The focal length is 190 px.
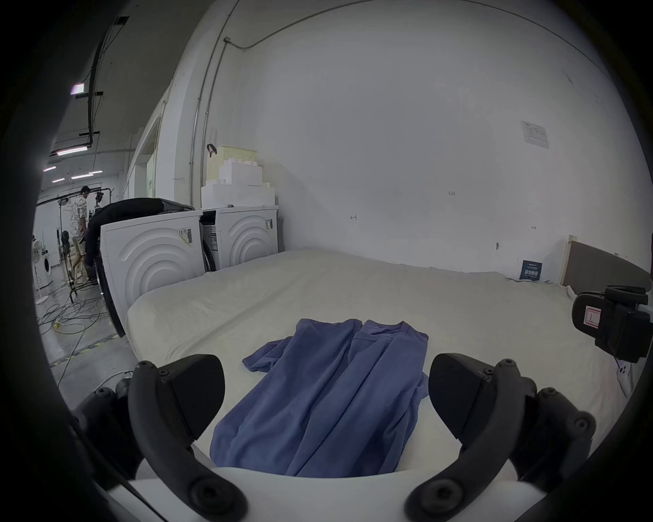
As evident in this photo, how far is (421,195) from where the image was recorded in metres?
1.055

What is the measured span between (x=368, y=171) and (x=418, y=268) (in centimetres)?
70.7

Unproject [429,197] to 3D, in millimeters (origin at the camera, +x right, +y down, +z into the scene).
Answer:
(624, -395, 1035)

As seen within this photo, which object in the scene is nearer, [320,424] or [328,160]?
[320,424]

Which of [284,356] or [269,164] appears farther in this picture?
[269,164]

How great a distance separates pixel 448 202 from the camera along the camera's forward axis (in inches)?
38.79

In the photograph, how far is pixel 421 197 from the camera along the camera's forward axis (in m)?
1.059

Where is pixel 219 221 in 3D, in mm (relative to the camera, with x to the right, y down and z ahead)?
(-625, -232, 995)

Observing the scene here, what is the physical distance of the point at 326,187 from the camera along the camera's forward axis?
1344 millimetres

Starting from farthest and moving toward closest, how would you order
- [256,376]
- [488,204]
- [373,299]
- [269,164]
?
1. [269,164]
2. [488,204]
3. [373,299]
4. [256,376]

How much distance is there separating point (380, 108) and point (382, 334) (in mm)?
1371

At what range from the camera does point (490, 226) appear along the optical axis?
2.889 ft

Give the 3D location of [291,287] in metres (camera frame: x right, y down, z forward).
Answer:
(-0.139, 0.101, 0.743)

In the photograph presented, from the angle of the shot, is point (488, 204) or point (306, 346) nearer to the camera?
point (306, 346)

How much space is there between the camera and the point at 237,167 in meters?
1.093

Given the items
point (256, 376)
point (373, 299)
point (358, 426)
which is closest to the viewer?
point (358, 426)

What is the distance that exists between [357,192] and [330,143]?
0.440m

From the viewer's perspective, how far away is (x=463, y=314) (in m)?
0.514

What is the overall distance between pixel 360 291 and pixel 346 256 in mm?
549

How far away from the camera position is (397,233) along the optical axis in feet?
3.884

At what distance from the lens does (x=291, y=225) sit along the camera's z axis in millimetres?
1570

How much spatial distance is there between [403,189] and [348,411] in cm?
119.0

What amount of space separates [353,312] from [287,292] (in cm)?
26.2
